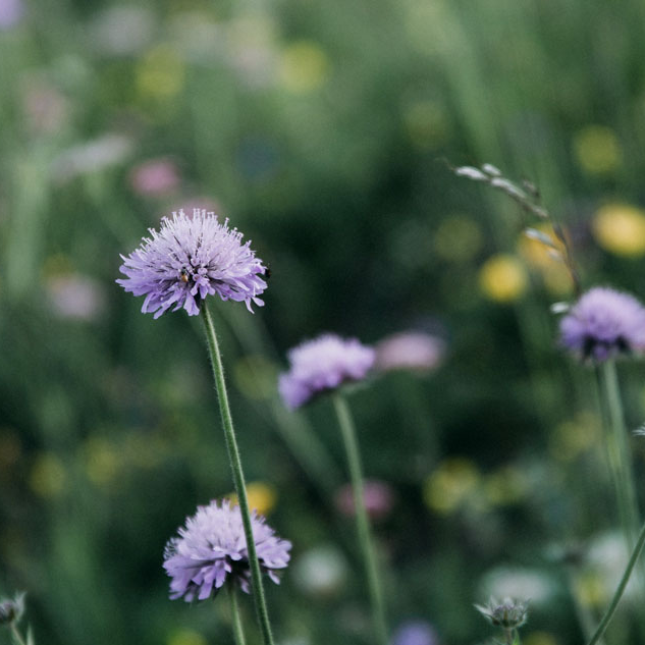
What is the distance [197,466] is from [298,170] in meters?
1.33

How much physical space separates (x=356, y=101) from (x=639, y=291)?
163 cm

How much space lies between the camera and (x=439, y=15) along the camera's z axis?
89.0 inches

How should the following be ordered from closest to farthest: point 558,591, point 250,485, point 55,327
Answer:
point 558,591 → point 250,485 → point 55,327

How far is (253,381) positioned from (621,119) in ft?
4.18

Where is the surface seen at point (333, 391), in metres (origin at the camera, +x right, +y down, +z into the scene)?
(0.01, 0.08, 1.06)

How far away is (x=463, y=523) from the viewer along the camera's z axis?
2169 mm

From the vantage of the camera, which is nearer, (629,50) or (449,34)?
(449,34)

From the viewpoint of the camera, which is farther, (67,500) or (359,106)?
(359,106)

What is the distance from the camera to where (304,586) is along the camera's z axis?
198cm

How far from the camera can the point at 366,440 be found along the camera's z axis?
8.12 feet

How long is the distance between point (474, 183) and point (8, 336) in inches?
55.5

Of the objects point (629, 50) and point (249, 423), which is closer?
point (249, 423)

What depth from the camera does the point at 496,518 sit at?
211cm

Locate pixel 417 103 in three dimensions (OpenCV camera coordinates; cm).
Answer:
(33, -76, 325)

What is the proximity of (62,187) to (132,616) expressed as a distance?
1.54 metres

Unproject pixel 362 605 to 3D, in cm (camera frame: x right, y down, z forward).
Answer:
(8, 57, 196)

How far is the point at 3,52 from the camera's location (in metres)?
3.75

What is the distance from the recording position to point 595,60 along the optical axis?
3.00 m

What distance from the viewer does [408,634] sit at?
167 cm

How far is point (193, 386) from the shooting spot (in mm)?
2617

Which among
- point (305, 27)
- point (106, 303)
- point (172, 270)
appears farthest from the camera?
point (305, 27)

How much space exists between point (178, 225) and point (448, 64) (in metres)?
1.36
